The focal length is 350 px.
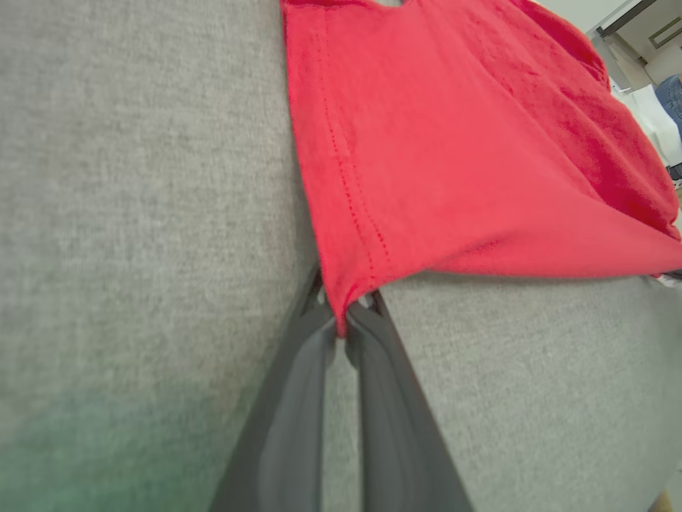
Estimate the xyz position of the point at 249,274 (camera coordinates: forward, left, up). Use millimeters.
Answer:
(91, 25, -5)

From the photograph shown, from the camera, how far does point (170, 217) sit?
0.09 meters

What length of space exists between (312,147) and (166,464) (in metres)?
0.09

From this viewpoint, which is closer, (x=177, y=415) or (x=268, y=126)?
(x=177, y=415)

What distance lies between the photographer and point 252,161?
10.2 cm

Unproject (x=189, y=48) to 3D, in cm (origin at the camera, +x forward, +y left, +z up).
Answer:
(10.3, 4.7, 6.5)

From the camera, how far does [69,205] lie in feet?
0.24

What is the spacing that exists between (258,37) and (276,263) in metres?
0.09

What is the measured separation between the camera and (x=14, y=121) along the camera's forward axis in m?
0.07

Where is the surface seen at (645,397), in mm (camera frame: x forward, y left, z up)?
(211, -185, -86)

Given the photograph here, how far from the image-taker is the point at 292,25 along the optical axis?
5.03 inches

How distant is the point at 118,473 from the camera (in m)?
0.07

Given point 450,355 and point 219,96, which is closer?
point 219,96

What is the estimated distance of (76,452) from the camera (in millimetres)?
63

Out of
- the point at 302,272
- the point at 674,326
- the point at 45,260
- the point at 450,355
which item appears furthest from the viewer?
the point at 674,326

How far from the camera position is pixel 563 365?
0.16 metres

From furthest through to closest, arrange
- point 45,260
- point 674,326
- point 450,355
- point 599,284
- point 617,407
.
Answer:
point 674,326, point 599,284, point 617,407, point 450,355, point 45,260

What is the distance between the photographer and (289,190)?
106mm

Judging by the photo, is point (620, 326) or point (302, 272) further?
point (620, 326)

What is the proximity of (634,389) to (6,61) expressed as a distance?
0.31 metres

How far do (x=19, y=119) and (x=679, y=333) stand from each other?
42.0cm

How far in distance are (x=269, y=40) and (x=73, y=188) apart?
0.09m

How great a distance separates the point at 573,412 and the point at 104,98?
0.21 m
